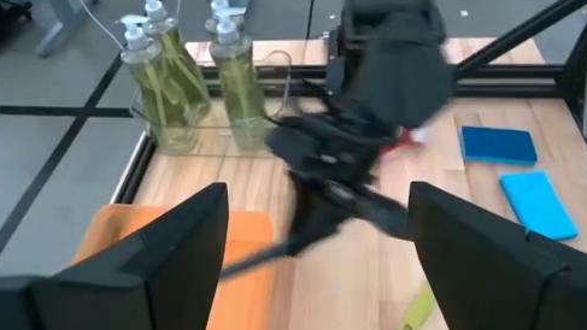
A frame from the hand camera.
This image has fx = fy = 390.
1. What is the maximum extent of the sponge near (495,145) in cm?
Roughly 11.0 centimeters.
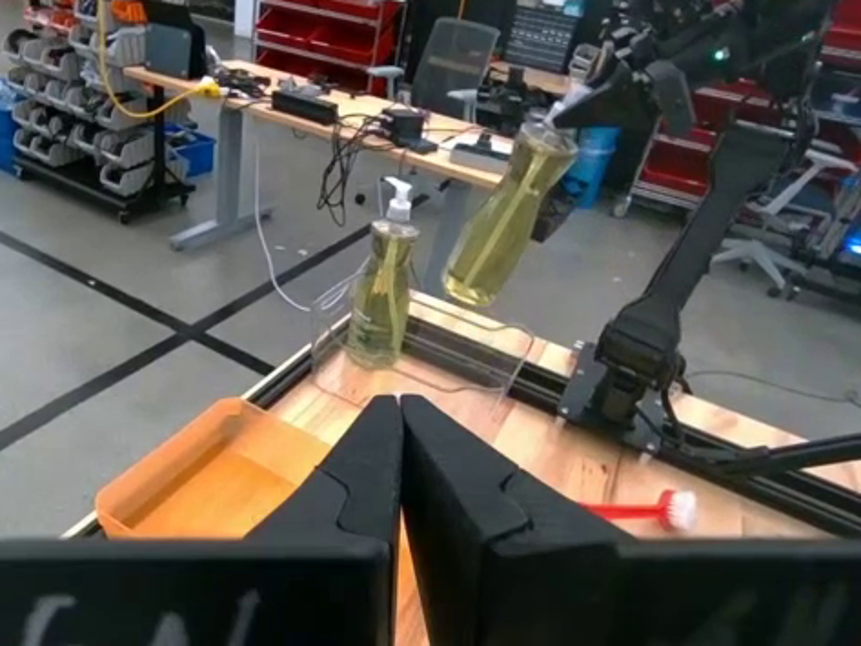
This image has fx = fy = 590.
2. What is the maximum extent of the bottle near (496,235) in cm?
Roughly 20.8 centimeters.
